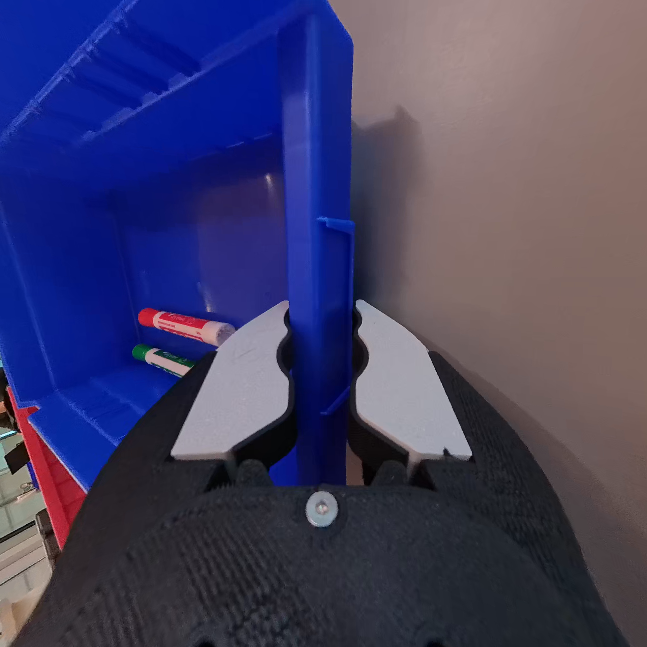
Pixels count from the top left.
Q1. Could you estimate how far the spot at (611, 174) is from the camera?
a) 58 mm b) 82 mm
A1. b) 82 mm

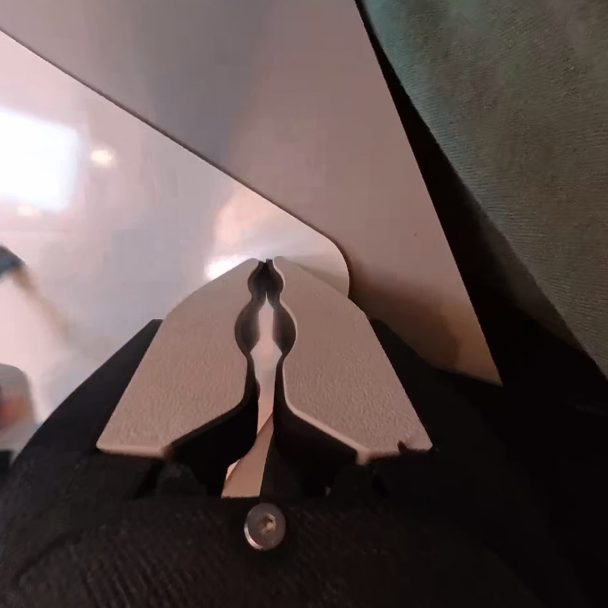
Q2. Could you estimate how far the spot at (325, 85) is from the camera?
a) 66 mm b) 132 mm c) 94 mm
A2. b) 132 mm

